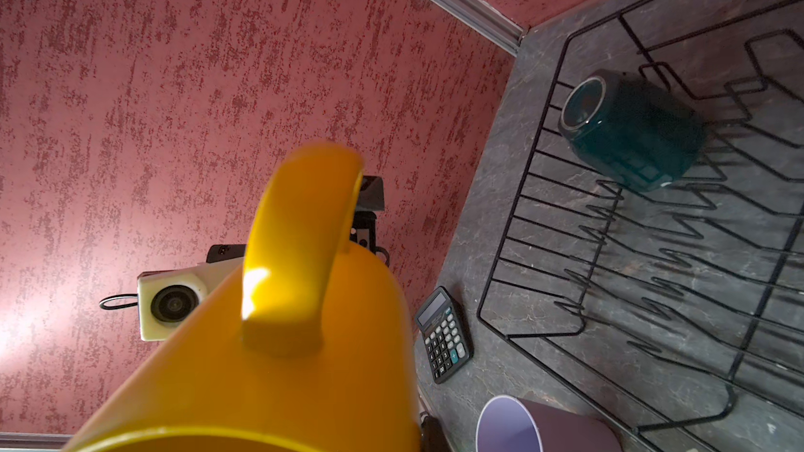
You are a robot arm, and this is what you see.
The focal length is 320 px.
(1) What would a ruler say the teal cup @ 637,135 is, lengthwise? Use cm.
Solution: 13.0
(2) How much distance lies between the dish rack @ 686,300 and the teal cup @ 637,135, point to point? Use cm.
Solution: 15.6
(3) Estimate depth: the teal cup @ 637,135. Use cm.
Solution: 28.6
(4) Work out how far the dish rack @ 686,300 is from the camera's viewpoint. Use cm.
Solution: 31.2
